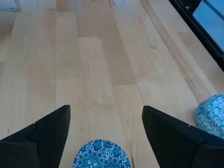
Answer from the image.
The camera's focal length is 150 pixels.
tool tip to the round blue-and-white patterned tin seen at (102, 154) = 8.2 centimetres
